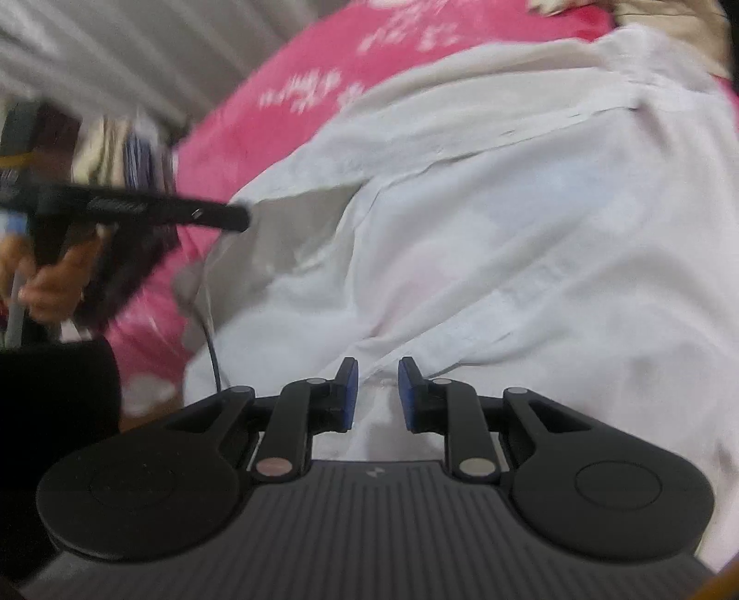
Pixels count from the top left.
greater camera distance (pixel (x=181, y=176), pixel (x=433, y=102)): pixel (x=181, y=176)
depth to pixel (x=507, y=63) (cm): 22.5
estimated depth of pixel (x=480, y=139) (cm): 22.2
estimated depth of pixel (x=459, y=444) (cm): 6.7
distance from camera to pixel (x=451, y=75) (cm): 24.4
